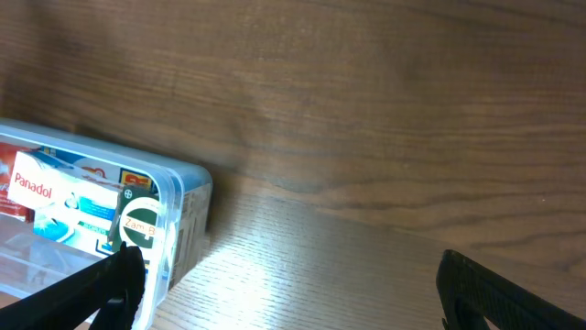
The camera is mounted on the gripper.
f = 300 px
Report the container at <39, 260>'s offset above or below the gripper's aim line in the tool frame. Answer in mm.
down: 158 millimetres

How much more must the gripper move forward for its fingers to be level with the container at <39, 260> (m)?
0.174 metres

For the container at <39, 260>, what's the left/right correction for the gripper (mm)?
left: 274 millimetres

